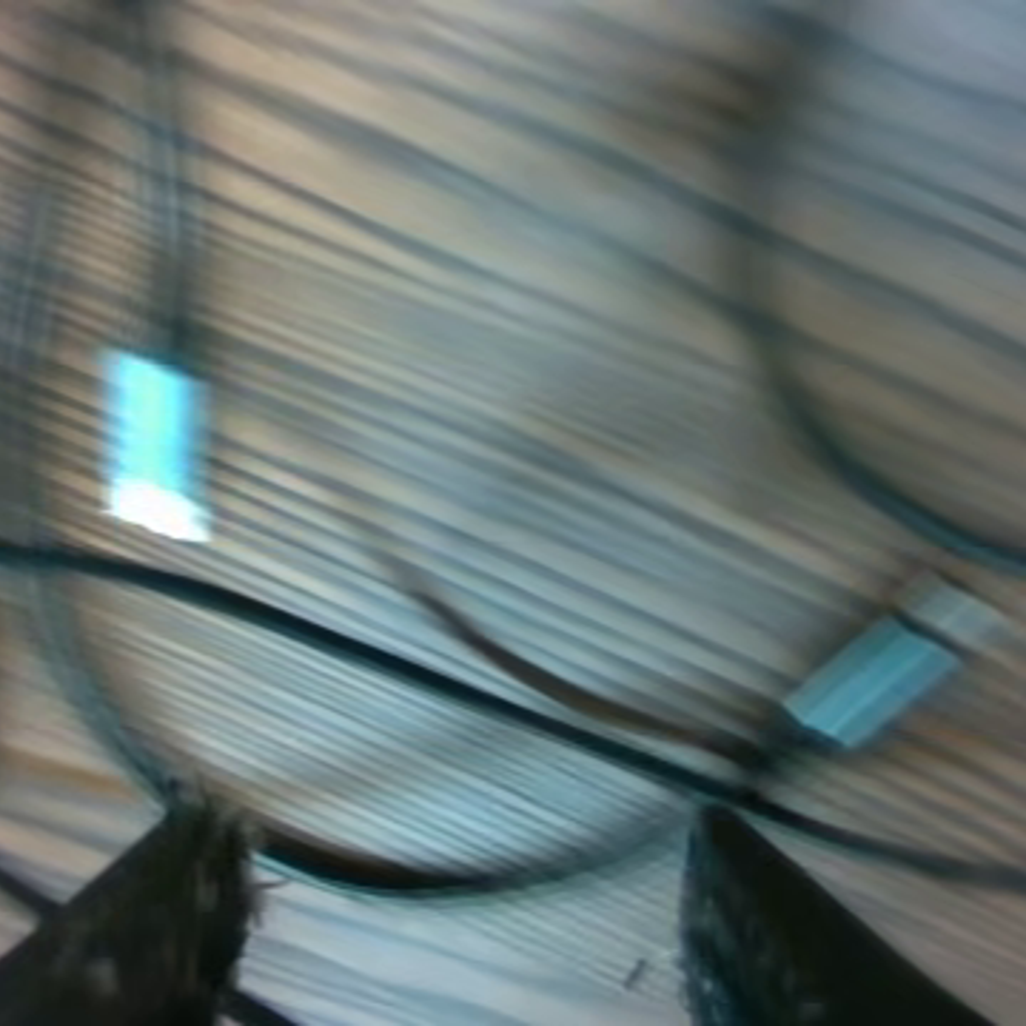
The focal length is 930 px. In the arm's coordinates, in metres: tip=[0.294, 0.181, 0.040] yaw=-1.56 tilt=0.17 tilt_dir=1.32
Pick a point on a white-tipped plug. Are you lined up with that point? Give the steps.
White-tipped plug: pixel (158, 394)
Spot straight below the gripper: (532, 618)
Gap right in the picture: about -0.059 m
Gap up in the picture: about 0.032 m
Picture right, in the arm's axes = (cos(yaw), sin(yaw)) = (cos(-1.56), sin(-1.56)) = (0.011, -1.000)
Picture up, in the arm's axes = (-sin(yaw), cos(yaw)) = (1.000, 0.011)
Move = gap right * picture right + gap up * picture up = -0.059 * (0.011, -1.000) + 0.032 * (1.000, 0.011) = (0.031, 0.059) m
Target = tip + move = (0.294, 0.181) + (0.031, 0.059) = (0.325, 0.240) m
Length of the move = sqrt(0.031^2 + 0.059^2) = 0.067 m
Lined up (within 0.02 m)? 0.067 >= 0.02, so no
